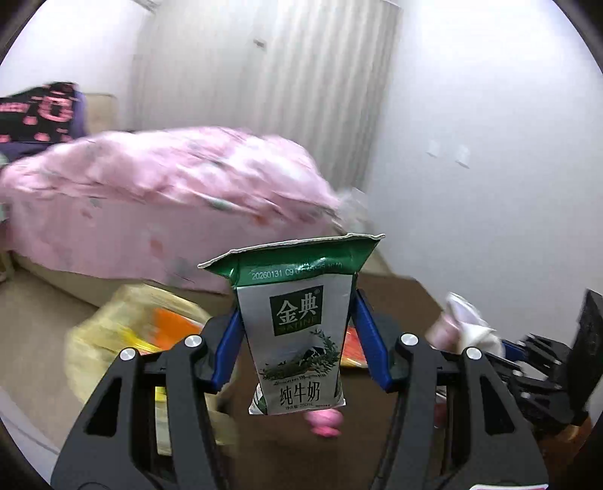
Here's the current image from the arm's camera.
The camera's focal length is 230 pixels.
Estimate how far from the lens the yellow trash bag is. Report lengths in cm. No need to be exact.
25 centimeters
Okay, the spot at (344, 155) versus the spot at (177, 155): which one's closer to the camera?
the spot at (177, 155)
Judging from the image, how far is the spot at (270, 75) from the spot at (236, 139) (cm)? No need to be exact.
112 centimeters
